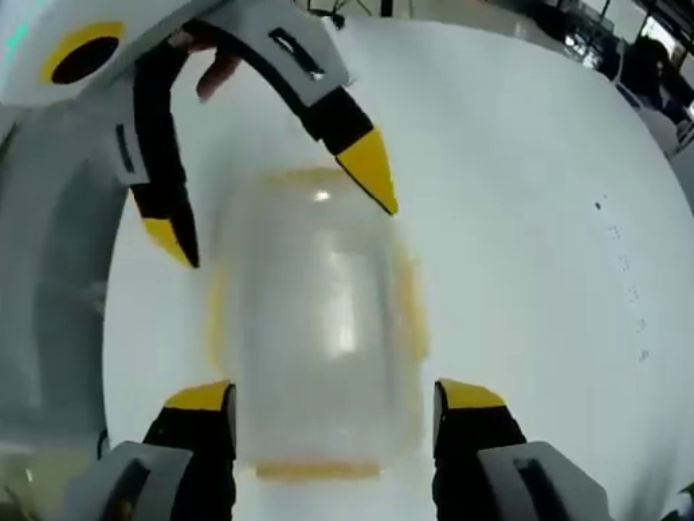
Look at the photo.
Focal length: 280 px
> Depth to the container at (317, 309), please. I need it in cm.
21.7 cm.
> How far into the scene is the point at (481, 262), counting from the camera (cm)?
23.4 cm.
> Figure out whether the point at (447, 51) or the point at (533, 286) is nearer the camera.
The point at (533, 286).
